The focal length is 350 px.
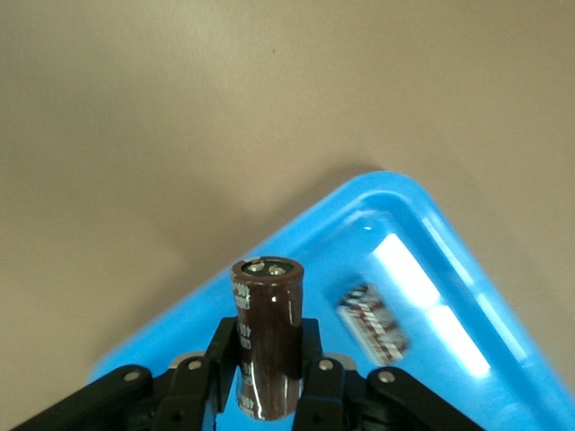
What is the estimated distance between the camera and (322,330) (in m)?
0.249

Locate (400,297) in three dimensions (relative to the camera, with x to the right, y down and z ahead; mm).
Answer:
(78, 56, 246)

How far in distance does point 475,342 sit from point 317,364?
0.598ft

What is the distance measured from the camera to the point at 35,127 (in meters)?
0.242

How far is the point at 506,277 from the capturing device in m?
0.247

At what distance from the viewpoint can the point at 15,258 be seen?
0.821 ft

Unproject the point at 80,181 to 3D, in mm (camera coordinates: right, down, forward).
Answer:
(-149, -27, 245)

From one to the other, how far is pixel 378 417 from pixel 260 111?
0.197 metres

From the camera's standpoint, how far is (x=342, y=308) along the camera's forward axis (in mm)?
225

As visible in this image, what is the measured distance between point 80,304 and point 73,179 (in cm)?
9.1

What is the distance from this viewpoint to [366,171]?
242mm

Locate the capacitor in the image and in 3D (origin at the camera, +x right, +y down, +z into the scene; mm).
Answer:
(267, 345), at (-9, 48, 131)

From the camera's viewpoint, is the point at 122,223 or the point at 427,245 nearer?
the point at 427,245

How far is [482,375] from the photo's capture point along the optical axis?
249mm

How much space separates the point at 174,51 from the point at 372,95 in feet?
0.456

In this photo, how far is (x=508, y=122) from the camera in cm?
23.8
